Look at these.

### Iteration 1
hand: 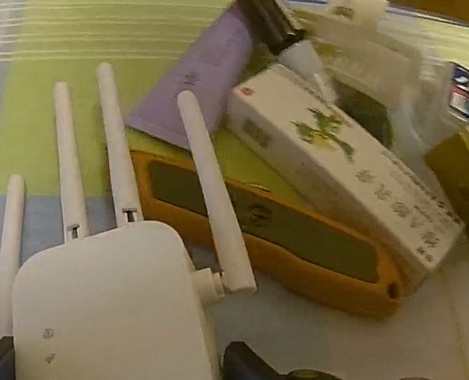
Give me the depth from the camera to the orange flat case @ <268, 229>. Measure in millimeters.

209

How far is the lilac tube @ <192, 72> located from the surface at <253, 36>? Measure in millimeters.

45

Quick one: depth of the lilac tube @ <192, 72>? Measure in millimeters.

261


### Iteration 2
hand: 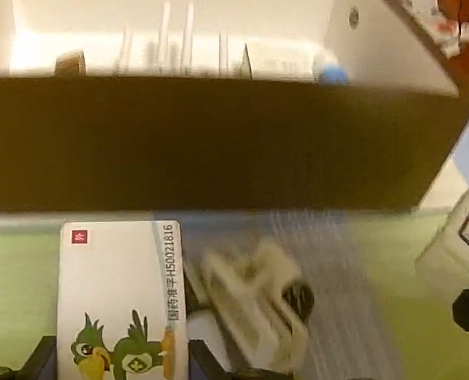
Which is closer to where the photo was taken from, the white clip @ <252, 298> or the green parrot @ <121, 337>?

green parrot

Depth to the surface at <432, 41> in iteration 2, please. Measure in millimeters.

371

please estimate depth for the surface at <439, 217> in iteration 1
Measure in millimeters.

224

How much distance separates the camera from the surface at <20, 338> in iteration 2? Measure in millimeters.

265

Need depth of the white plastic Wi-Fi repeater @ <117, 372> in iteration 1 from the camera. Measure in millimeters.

119

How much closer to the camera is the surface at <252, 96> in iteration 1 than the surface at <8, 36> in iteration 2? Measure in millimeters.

186

